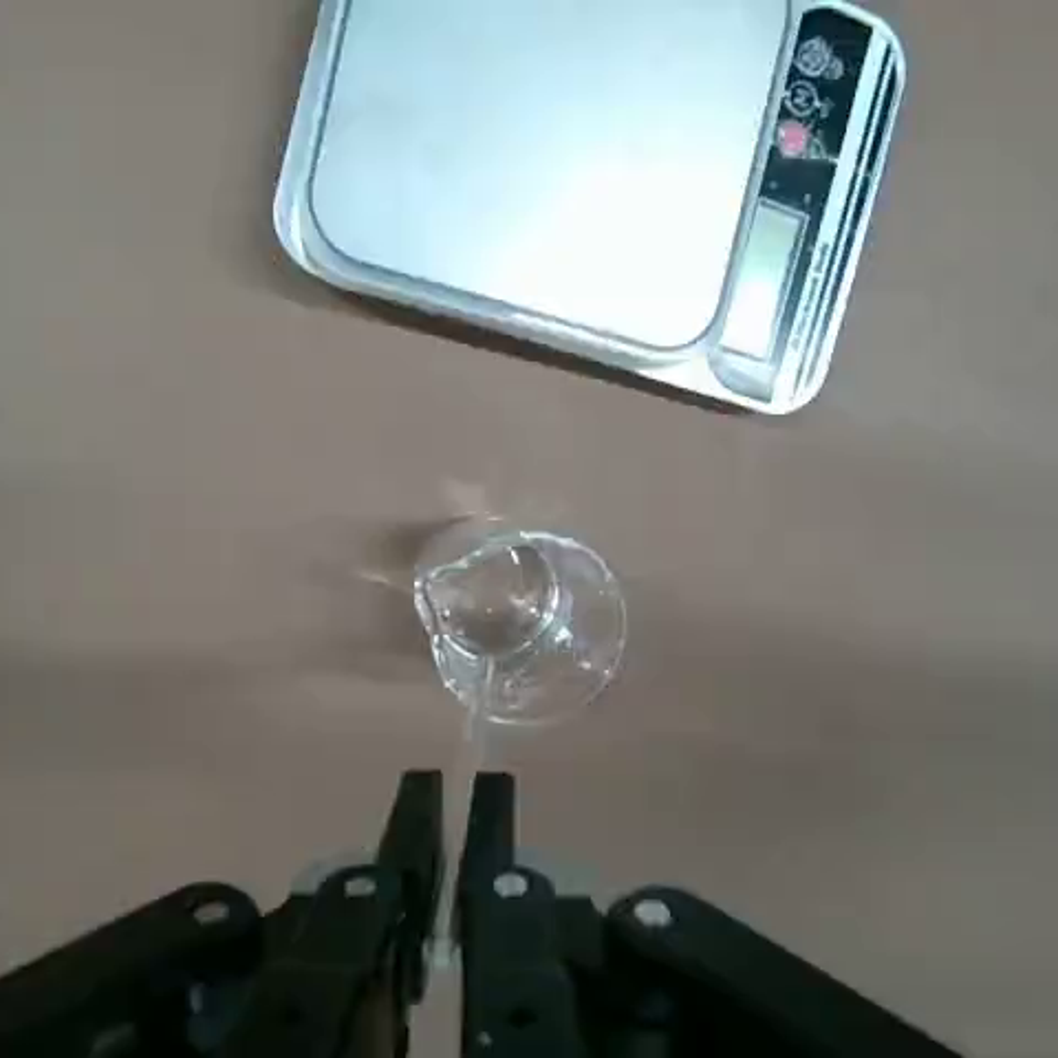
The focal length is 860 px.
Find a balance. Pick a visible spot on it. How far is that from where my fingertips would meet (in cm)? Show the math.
Where the fingertips would meet: pixel (461, 818), depth ≈ 15.6 cm
Balance: pixel (627, 186), depth ≈ 27.8 cm
Forward = object depth - fingertip depth = 27.8 - 15.6 = 12.2 cm
Right of the fingertips ≈ 4.8 cm
Down from the fingertips ≈ -16.6 cm
Straight-line distance = √(forward² + right² + down²) = √(12.2² + 4.8² + (-16.6)²) = 21.2 cm
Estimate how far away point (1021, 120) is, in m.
0.345
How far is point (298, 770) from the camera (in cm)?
31.3
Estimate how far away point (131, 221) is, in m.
0.277
